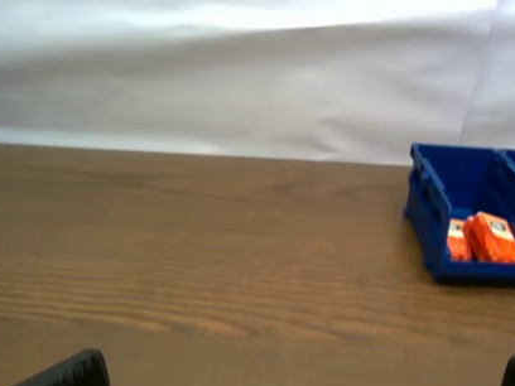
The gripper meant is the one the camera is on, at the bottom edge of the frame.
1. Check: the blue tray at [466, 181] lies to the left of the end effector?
no
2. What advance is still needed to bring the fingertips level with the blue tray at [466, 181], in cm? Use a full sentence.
Ignoring sideways offset, the blue tray at [466, 181] is ahead of the fingertips along the gripper's axis by 39.0 cm.
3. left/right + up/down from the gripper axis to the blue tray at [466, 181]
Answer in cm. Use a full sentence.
The alignment correction needed for the blue tray at [466, 181] in gripper coordinates is 17.2 cm right and 8.9 cm down.
